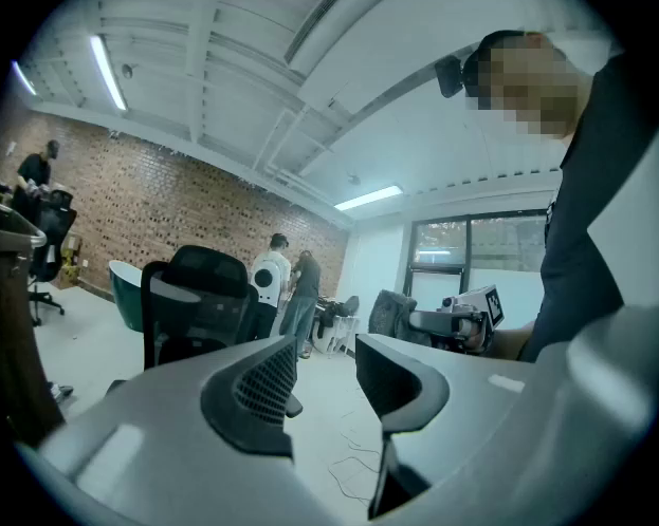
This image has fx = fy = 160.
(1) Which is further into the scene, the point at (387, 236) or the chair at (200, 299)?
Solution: point at (387, 236)
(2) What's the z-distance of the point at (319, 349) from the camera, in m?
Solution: 2.58
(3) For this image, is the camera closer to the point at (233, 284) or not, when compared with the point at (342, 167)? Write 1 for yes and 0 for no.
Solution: 1
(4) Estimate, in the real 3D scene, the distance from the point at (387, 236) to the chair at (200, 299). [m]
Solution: 2.80
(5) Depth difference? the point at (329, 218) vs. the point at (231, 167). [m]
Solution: 1.10
